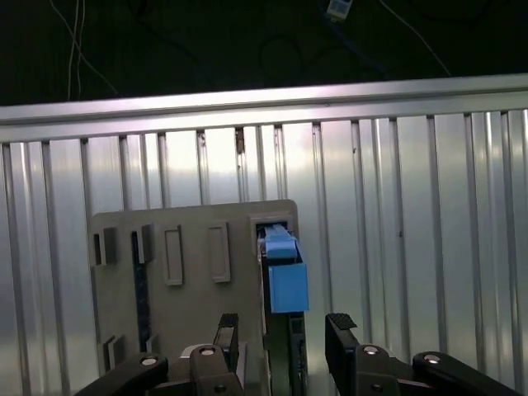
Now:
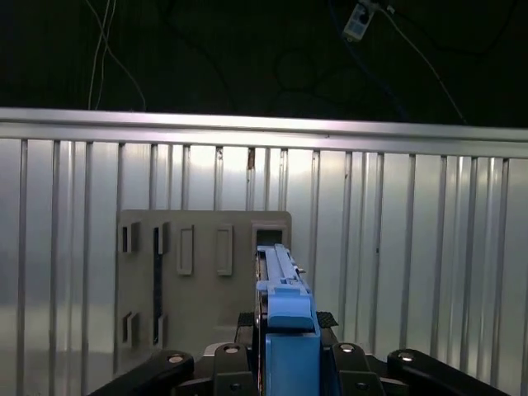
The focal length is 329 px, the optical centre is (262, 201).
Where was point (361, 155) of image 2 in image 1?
[370, 123]
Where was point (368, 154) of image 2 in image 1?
[378, 121]
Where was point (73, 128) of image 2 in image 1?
[25, 127]
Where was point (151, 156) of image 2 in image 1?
[120, 150]
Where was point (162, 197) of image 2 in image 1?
[138, 197]
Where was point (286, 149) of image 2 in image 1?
[280, 125]
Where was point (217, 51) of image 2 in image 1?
[197, 46]
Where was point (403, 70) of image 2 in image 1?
[394, 46]
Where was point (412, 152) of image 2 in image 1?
[429, 113]
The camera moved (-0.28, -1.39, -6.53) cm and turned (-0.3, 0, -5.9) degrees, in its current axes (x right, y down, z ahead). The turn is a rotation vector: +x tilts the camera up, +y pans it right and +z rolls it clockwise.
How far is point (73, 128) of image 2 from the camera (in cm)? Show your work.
Same point in image 1: (25, 127)
Lens distortion: small
Without the rotation = (25, 127) rotated by (0.3, 0, 5.9) degrees = (34, 101)
Parallax in x = 34 - 73 = -39 px
Pixels from centre = 34 - 262 = -228 px
Depth = (focal length * move right - pixels from centre * move ahead) / parallax = (329 * (-0.28) - (-228) * (-6.53)) / (-39) = (-92.12 - 1488.84) / (-39) = -1580.96 / (-39) = 40.5 cm
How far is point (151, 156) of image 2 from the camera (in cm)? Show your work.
Same point in image 1: (120, 150)
Lens distortion: small
Without the rotation = (120, 150) rotated by (0.3, 0, 5.9) degrees = (126, 134)
Parallax in x = 126 - 151 = -25 px
Pixels from centre = 126 - 262 = -136 px
Depth = (focal length * move right - pixels from centre * move ahead) / parallax = (329 * (-0.28) - (-136) * (-6.53)) / (-25) = (-92.12 - 888.08) / (-25) = -980.2 / (-25) = 39.2 cm
